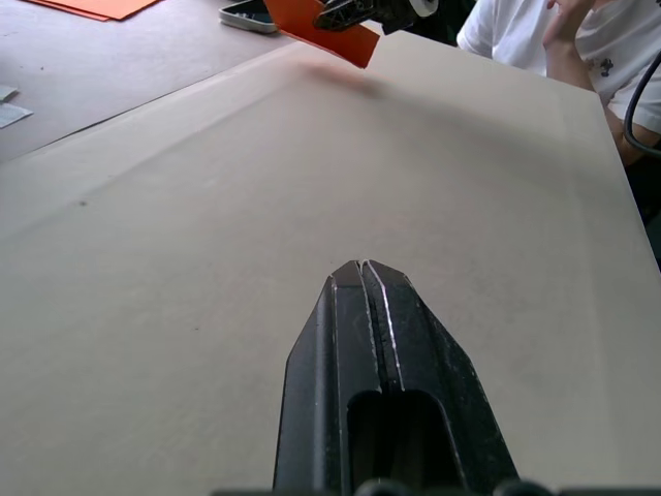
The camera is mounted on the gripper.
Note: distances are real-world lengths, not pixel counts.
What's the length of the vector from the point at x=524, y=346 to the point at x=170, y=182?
Approximately 221 mm.
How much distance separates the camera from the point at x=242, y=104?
Depth: 345 mm.
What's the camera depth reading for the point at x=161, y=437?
141 mm from the camera.
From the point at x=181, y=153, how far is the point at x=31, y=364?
Somewhere around 165 mm.
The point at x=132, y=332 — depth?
Roughly 169 mm.
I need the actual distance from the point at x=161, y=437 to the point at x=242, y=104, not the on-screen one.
278 mm
